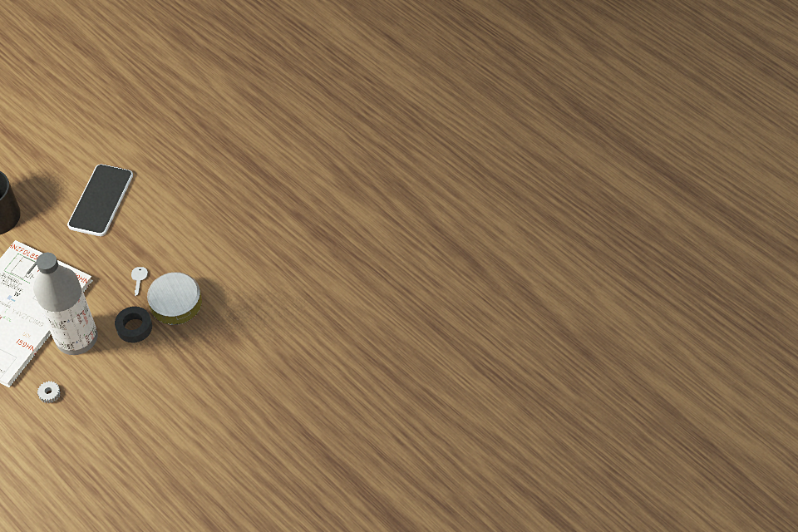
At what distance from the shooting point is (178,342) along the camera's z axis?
2153 millimetres

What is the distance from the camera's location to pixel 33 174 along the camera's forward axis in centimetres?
234.2

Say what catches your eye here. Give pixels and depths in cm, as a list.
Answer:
- phone [100, 199]: 230.2 cm

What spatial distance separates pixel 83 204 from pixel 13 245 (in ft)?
0.452

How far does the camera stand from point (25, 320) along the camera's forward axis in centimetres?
216.1

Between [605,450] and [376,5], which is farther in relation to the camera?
[376,5]

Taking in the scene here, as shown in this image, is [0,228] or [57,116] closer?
[0,228]

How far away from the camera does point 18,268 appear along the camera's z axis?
221.8 cm

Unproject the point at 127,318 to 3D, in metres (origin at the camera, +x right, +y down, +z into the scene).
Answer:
(-0.440, 0.086, 2.168)

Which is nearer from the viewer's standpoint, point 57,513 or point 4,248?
point 57,513

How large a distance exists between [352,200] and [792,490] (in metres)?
0.862

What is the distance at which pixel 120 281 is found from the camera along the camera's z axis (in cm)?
221.9

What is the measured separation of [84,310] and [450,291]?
1.928ft

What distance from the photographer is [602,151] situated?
2.368 metres

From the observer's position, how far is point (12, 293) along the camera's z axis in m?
2.190

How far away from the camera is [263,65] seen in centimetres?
248.4

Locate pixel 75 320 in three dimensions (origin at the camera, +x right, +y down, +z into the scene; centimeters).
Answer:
(-50.0, 8.4, 206.6)

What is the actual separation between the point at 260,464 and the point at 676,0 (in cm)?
122.6
